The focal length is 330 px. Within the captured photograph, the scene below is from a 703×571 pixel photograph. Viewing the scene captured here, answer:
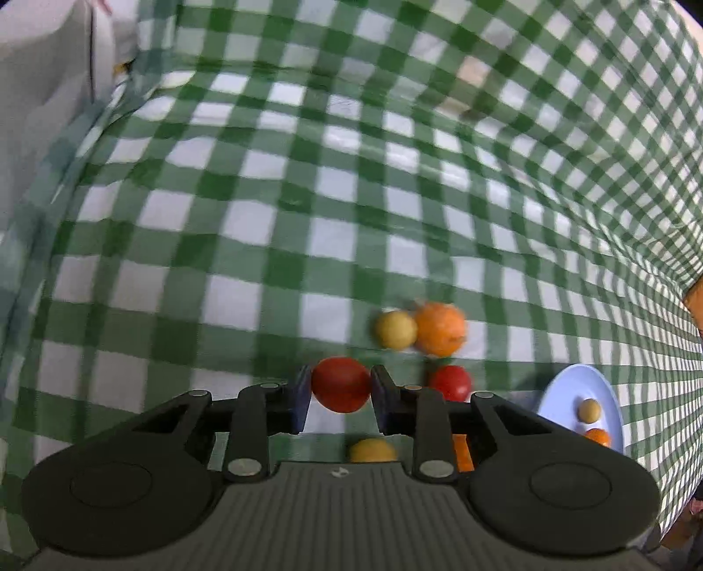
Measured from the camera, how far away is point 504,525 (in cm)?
4.0

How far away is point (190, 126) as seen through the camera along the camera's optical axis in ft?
0.758

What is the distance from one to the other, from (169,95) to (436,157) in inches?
11.01

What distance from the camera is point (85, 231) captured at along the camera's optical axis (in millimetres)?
167

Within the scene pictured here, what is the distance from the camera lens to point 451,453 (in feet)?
0.209

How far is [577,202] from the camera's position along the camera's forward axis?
0.410m

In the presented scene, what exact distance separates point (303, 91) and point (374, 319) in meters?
0.248

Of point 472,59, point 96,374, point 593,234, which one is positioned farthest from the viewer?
point 593,234

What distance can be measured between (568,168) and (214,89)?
1.586ft

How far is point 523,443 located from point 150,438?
0.288 ft

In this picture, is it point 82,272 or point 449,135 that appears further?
point 449,135

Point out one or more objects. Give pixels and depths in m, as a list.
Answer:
- red tomato [342,384]: 0.142 m

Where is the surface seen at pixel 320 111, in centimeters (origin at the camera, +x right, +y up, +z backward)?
(-2.2, 18.1, -29.0)

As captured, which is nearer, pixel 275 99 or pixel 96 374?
pixel 96 374

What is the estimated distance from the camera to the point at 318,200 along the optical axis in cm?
24.2

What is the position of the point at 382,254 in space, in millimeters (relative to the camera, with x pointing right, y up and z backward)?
(29, 28, -243)

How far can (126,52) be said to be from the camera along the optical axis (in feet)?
0.613

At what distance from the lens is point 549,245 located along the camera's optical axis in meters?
0.338
